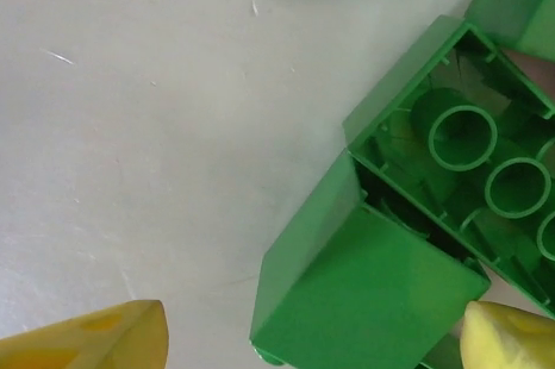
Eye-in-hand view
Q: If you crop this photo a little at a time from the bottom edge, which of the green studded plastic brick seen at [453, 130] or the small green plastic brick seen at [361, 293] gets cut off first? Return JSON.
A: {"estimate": "the small green plastic brick"}
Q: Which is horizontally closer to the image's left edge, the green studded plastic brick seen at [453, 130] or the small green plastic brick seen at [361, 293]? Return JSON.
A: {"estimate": "the small green plastic brick"}
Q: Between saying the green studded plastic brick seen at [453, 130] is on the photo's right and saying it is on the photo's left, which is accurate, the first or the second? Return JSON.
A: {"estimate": "the first"}
